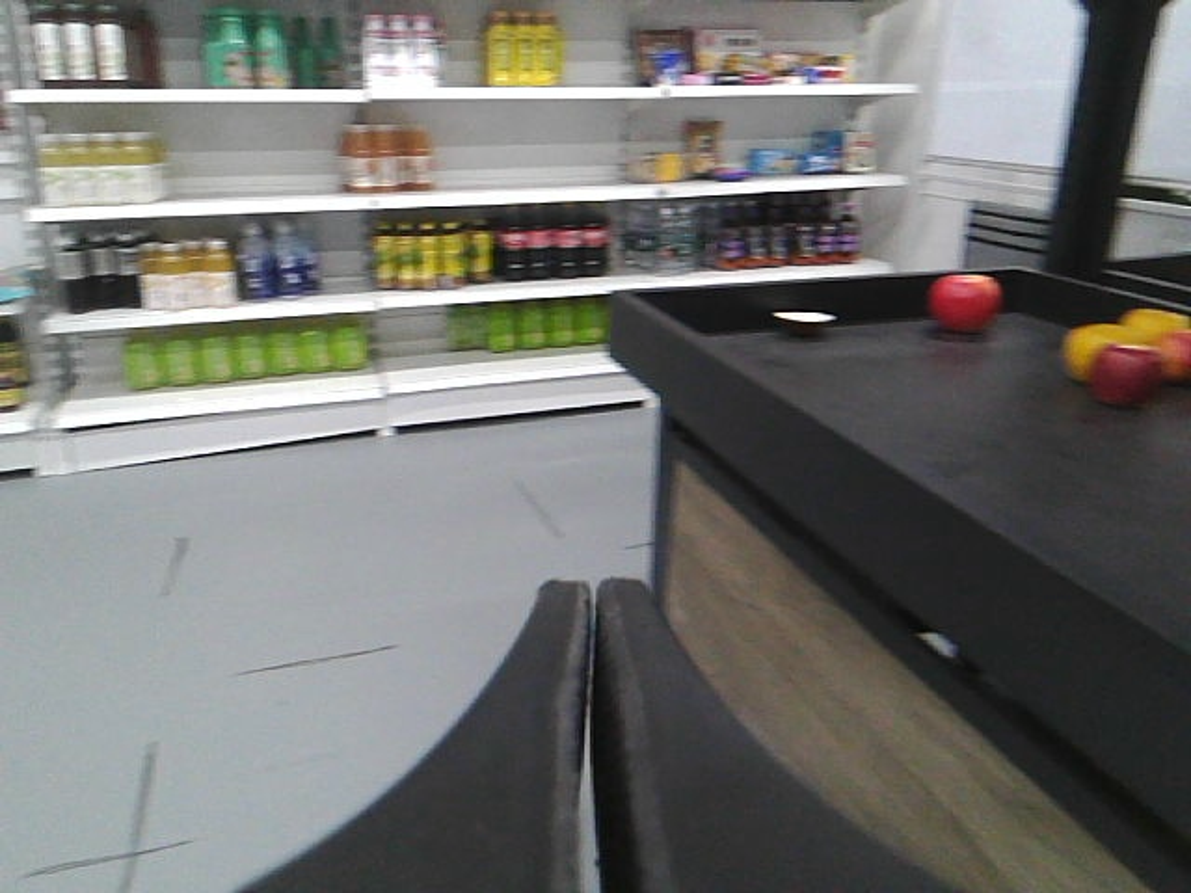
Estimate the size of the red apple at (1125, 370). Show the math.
True size ≈ 6.8 cm
Opposite edges: (1125, 345), (1125, 404)
Size in the image = 404 - 345 = 59 px
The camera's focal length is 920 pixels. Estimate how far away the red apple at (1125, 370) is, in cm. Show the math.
Distance = focal length × true size / size in the image = 920 × 6.8 / 59 = 106.0 cm
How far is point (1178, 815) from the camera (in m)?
0.510
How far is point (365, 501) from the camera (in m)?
2.423
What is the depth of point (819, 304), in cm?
141.5
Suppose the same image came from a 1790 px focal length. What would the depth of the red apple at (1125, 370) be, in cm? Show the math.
Distance = focal length × true size / size in the image = 1790 × 6.8 / 59 = 206.3 cm
